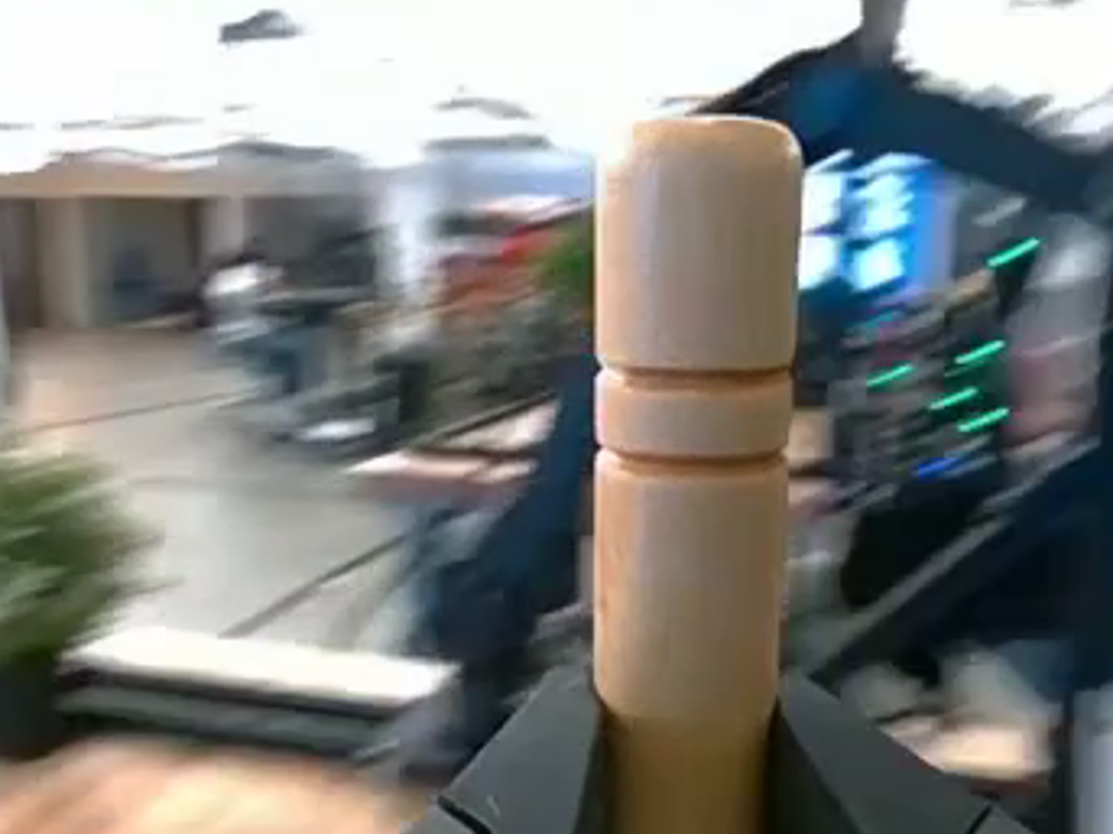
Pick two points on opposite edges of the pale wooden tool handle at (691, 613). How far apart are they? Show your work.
True size: about 1.7 cm
Opposite edges: (593, 612), (775, 614)
Size in the image = sqrt((775 - 593)^2 + (614 - 612)^2) = 182 px
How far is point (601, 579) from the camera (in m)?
0.100
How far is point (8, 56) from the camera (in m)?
4.528
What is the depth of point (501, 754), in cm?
8.6
